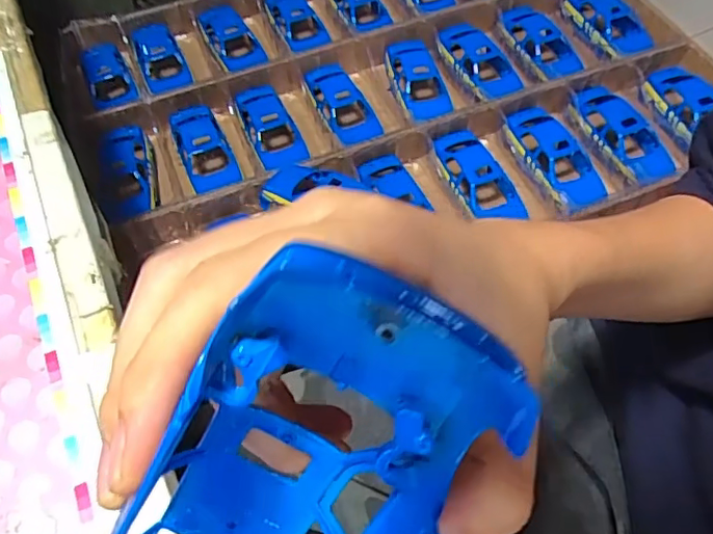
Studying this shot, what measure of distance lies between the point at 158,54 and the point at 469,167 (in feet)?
1.222

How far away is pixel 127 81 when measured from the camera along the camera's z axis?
64.6cm

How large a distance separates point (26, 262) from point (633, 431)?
371 mm

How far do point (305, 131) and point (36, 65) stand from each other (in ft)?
1.073

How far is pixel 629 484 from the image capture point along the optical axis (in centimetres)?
38.2

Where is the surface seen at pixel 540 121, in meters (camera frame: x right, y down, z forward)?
(0.185, -0.146, 0.590)

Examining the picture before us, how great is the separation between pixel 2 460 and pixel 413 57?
55.7 centimetres

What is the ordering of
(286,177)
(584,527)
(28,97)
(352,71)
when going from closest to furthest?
1. (28,97)
2. (584,527)
3. (286,177)
4. (352,71)

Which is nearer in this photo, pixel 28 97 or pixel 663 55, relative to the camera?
pixel 28 97

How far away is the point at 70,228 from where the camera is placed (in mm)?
284

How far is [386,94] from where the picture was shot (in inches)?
26.22

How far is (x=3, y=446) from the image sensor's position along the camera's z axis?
0.227 meters

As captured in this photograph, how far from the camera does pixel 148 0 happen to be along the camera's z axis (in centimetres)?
79.8

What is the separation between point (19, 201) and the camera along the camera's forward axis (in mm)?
292

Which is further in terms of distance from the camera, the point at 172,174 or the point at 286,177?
the point at 172,174

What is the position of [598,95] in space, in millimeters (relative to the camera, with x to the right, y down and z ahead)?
(254, -181, 621)

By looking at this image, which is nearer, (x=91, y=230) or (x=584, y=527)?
(x=91, y=230)

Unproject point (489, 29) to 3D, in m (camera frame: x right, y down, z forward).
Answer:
(0.158, -0.283, 0.702)

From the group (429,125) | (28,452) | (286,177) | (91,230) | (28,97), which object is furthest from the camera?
(429,125)

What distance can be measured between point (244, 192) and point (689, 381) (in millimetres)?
386

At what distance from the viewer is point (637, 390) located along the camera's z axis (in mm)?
389

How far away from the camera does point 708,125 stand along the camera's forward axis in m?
0.316
